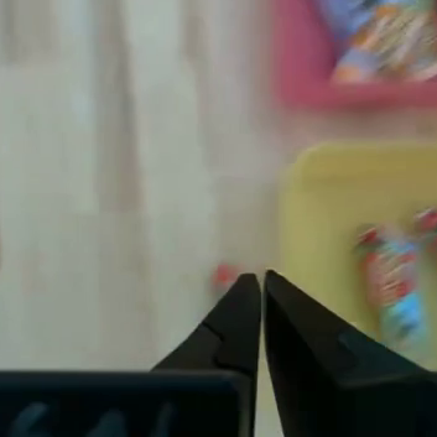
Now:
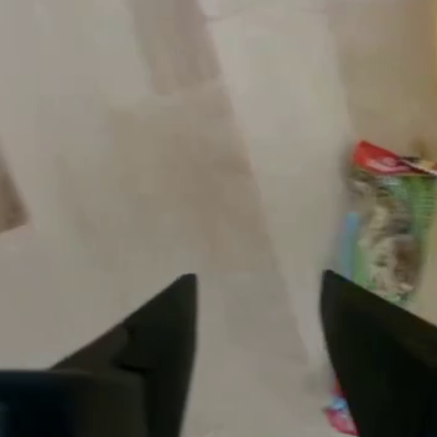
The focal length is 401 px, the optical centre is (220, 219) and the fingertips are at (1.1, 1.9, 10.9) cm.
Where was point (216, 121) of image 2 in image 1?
[133, 235]
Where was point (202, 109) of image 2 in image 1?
[125, 225]
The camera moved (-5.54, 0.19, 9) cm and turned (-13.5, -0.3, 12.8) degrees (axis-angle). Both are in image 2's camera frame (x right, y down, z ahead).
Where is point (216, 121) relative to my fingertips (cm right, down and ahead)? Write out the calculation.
Same point in image 1: (133, 235)
Lens distortion: small
With the camera's turn undone = (133, 235) rotated by (13.5, 0.3, -12.8) degrees = (129, 159)
Parallax in x = 129 - 216 = -87 px
Pixels from centre = 129 - 220 = -91 px
Depth = (focal length * move right - pixels from centre * move ahead) / parallax = (401 * (-5.54) - (-91) * 9) / (-87) = (-2221.54 - (-819)) / (-87) = -1402.54 / (-87) = 16.1 cm
Right of the camera = (x - centre x) * depth / focal length = (216 - 220) * 16.1 / 401 = -0.2 cm
Down from the camera = (y - centre y) * depth / focal length = (121 - 219) * 16.1 / 401 = -3.9 cm
From the fingertips = (right, down, depth) - fingertips = (-0.2, -3.9, 16.1) - (1.1, 1.9, 10.9) = (-1.3, -5.8, 5.2) cm
Between the fingers? no
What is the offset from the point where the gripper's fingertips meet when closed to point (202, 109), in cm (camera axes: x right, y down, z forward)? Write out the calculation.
Same point in image 1: (125, 225)
Lens distortion: small
With the camera's turn undone = (125, 225) rotated by (13.5, 0.3, -12.8) degrees = (119, 151)
Parallax in x = 119 - 202 = -83 px
Pixels from centre = 119 - 220 = -101 px
Depth = (focal length * move right - pixels from centre * move ahead) / parallax = (401 * (-5.54) - (-101) * 9) / (-83) = (-2221.54 - (-909)) / (-83) = -1312.54 / (-83) = 15.8 cm
Right of the camera = (x - centre x) * depth / focal length = (202 - 220) * 15.8 / 401 = -0.7 cm
Down from the camera = (y - centre y) * depth / focal length = (109 - 219) * 15.8 / 401 = -4.3 cm
From the fingertips = (right, down, depth) - fingertips = (-0.7, -4.3, 15.8) - (1.1, 1.9, 10.9) = (-1.8, -6.2, 4.9) cm
Between the fingers? no
